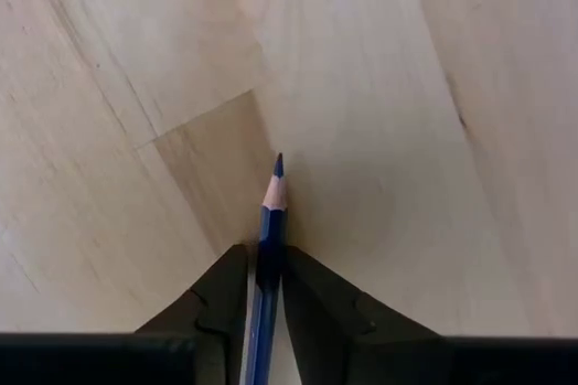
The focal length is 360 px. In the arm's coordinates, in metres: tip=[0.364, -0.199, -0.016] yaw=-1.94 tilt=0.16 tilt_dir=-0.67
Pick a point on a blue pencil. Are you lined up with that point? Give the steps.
Blue pencil: at (267, 238)
Spot straight below the gripper: (270, 263)
Offset right in the image ≈ -0.002 m
Offset up in the image ≈ 0.011 m
Image right, in the arm's axes = (cos(yaw), sin(yaw)) = (cos(-1.94), sin(-1.94)) = (-0.361, -0.933)
Image up, in the arm's axes = (-sin(yaw), cos(yaw)) = (0.933, -0.361)
Move = offset right × image right + offset up × image up = -0.002 × (-0.361, -0.933) + 0.011 × (0.933, -0.361) = (0.011, -0.002) m
Target = tip + move = (0.364, -0.199) + (0.011, -0.002) = (0.375, -0.201) m
Length of the move = √(0.011² + (-0.002)²) = 0.011 m
Lined up (within 0.02 m)? 0.011 < 0.02, so yes
